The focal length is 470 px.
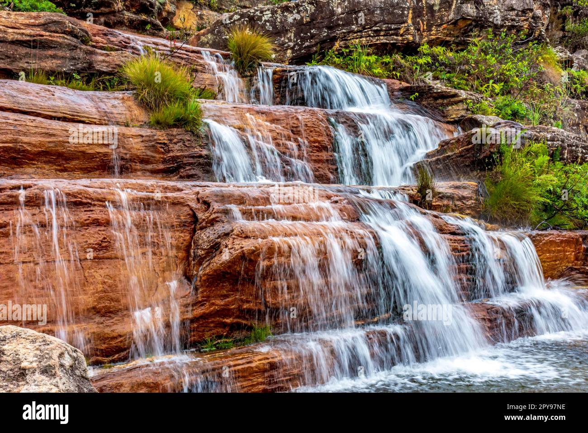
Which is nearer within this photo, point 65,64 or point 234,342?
point 234,342

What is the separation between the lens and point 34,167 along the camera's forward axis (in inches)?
203

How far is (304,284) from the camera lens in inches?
174

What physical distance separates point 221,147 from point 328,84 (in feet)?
13.0

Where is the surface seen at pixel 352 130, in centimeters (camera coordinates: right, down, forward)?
(99, -146, 797)

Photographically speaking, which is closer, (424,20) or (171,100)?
(171,100)

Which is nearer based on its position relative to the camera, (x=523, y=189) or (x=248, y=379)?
(x=248, y=379)

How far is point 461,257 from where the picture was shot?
18.2 feet

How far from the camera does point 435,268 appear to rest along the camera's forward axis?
525cm

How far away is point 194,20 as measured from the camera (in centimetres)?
1336

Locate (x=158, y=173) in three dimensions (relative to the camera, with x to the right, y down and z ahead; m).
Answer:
(-1.72, -0.55, 5.96)

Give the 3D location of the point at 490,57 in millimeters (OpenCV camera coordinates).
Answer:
(5042, -4088, 12117)

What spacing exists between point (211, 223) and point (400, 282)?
2066 mm

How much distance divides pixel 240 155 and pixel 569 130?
9916 mm

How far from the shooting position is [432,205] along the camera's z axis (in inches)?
265

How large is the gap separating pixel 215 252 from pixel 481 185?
4935 mm

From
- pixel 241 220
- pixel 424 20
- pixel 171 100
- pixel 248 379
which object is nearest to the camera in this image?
pixel 248 379

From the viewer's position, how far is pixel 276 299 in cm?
429

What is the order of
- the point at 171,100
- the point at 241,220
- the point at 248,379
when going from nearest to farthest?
the point at 248,379, the point at 241,220, the point at 171,100

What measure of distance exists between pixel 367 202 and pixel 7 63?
5538 mm

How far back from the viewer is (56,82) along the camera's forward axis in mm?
7016

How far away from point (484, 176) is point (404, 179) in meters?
1.28

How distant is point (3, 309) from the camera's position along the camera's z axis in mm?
3520
